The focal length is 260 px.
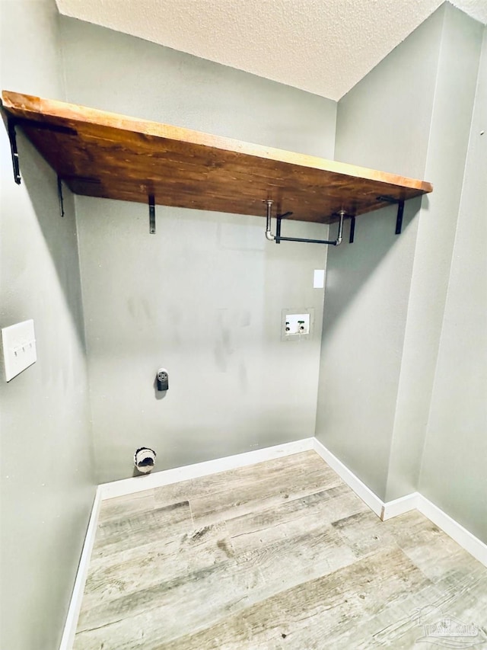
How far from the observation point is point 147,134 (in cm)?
76

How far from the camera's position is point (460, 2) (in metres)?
1.13

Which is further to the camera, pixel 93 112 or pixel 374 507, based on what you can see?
pixel 374 507

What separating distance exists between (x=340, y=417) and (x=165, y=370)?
48.8 inches

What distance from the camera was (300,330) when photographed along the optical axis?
1.91 metres

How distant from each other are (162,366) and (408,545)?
5.40 ft

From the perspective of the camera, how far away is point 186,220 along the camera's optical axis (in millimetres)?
1500

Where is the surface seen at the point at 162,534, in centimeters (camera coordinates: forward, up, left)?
(138, -112, 43)

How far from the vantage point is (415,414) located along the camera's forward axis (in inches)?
57.4

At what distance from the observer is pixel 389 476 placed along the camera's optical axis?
4.79 ft

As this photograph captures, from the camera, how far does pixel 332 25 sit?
1.21 meters

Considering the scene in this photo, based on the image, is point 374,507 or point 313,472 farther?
point 313,472

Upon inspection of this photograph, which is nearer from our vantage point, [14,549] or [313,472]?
[14,549]

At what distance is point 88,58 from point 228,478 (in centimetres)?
247

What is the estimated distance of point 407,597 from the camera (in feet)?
3.65

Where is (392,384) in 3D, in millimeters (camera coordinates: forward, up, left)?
(1406, -324, -811)

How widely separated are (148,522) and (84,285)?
1.35 metres

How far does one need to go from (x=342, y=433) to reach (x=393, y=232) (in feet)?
4.36

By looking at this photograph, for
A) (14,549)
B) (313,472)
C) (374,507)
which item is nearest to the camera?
(14,549)

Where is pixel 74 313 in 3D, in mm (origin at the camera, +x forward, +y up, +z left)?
(1248, 55, 816)

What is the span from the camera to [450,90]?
3.92 ft

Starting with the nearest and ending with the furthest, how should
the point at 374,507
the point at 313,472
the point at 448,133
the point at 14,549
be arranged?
the point at 14,549 < the point at 448,133 < the point at 374,507 < the point at 313,472

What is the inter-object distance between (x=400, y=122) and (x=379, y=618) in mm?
2252
